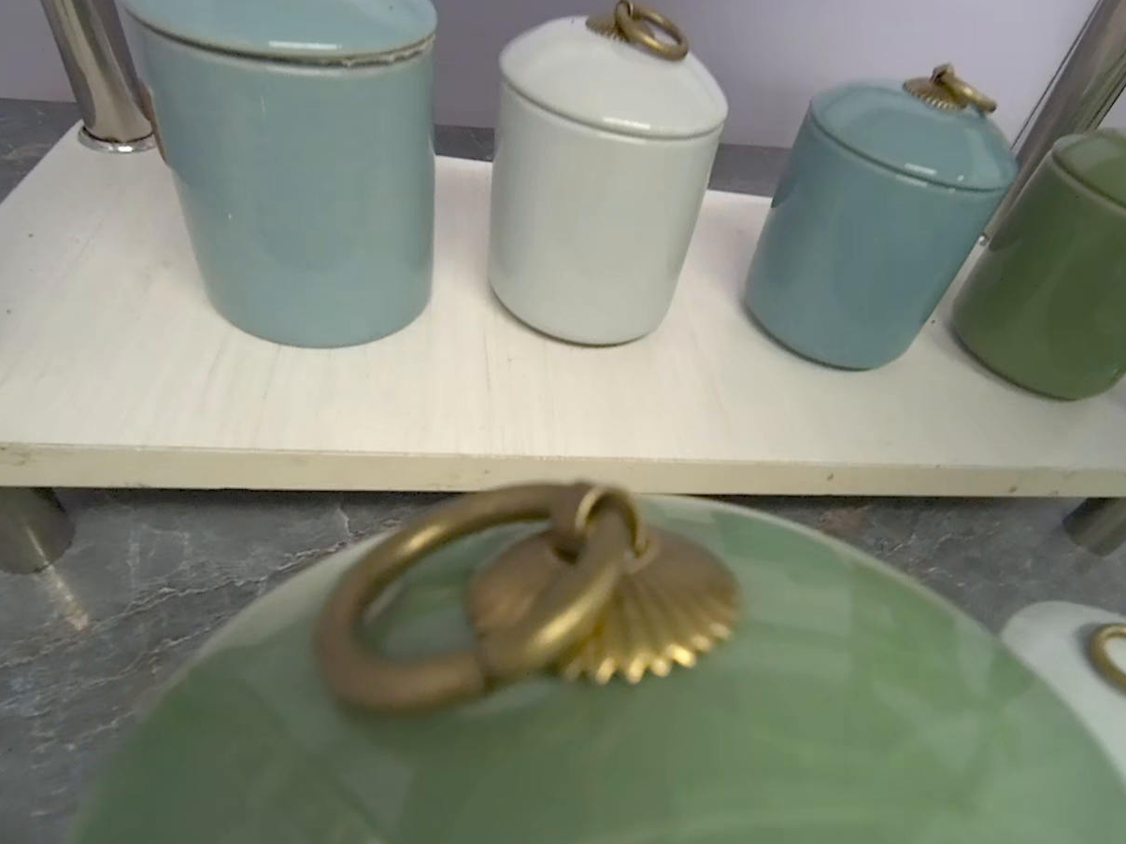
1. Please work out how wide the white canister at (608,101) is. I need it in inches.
2.7 in
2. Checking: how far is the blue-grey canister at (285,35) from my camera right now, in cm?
15.0 cm
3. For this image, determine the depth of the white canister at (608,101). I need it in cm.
18.0 cm
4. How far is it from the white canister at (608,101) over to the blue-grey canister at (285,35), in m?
0.084 m
